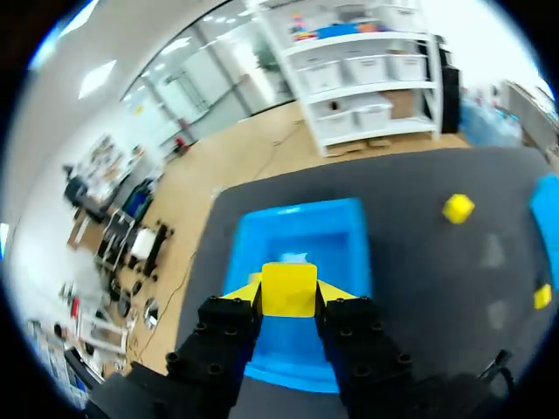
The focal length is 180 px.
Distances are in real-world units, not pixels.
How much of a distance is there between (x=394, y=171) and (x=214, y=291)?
1.358 ft

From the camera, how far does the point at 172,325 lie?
1134mm

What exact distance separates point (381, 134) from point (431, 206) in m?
1.323

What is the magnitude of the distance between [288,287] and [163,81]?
13.976ft

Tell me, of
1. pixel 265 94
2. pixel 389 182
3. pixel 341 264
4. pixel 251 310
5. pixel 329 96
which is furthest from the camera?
pixel 265 94

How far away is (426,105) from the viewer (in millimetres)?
1121

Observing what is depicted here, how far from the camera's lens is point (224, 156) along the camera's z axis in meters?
2.343

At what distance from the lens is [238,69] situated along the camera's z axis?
7.567ft

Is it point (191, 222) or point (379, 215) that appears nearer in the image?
point (379, 215)

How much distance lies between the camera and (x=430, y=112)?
111.3cm

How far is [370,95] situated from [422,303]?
5.338ft

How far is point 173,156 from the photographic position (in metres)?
3.629

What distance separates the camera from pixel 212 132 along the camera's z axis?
11.029ft

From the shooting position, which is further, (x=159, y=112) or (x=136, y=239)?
(x=159, y=112)

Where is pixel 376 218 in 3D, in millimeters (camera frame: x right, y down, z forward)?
(142, 9, 275)

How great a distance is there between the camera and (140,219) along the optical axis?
2573 millimetres

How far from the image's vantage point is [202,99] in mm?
2755

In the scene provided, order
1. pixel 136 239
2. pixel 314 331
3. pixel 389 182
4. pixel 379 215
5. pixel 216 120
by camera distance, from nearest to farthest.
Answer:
pixel 314 331 → pixel 379 215 → pixel 389 182 → pixel 136 239 → pixel 216 120

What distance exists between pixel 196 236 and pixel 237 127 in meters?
2.146

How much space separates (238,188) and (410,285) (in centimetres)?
42.6

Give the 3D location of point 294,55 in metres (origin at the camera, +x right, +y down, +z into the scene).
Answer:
(0.059, -1.425, 1.202)

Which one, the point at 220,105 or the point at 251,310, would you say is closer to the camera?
the point at 251,310

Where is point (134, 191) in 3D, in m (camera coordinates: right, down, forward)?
(-3.167, -0.448, 2.775)
